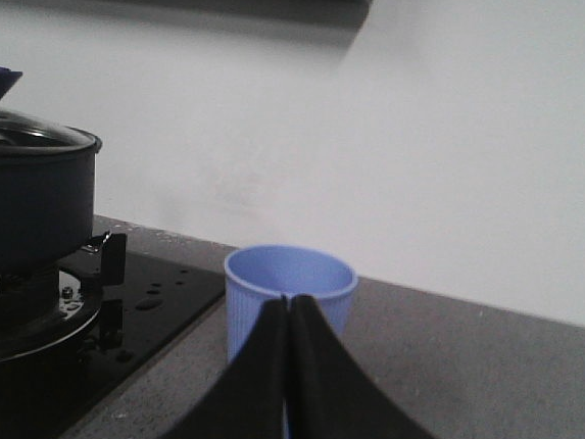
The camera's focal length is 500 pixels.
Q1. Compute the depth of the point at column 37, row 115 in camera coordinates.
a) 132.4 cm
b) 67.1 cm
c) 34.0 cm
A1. b)

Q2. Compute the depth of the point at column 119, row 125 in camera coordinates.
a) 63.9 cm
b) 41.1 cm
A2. a)

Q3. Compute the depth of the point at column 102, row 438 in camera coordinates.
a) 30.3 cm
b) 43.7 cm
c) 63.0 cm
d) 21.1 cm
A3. a)

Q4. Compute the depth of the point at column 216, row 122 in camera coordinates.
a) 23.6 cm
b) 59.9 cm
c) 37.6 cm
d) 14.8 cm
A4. b)

